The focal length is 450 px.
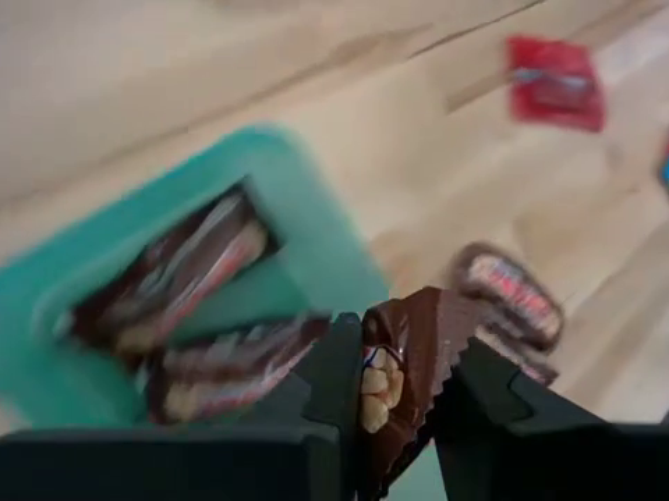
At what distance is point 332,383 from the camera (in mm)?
70

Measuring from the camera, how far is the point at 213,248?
7.87 inches

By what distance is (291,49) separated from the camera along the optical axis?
9.78 inches

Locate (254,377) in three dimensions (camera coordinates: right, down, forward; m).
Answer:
(-0.035, 0.056, 0.199)

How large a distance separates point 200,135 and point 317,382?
18.2 centimetres

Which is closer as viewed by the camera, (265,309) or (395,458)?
(395,458)

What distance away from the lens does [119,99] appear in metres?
0.21

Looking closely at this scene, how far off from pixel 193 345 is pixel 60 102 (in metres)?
0.12

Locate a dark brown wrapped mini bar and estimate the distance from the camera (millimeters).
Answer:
(403, 365), 78 millimeters

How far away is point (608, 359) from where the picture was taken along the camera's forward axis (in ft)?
1.17

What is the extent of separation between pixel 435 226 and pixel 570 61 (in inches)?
7.84

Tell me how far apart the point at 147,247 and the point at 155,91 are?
0.08 meters

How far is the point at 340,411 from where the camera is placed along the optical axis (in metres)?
0.06

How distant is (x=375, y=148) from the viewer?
0.27m

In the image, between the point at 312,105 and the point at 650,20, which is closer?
the point at 312,105

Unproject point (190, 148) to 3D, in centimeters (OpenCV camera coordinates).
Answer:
(-7.0, -5.0, 22.1)

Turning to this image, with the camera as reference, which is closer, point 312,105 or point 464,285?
point 312,105

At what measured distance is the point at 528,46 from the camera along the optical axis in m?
0.34
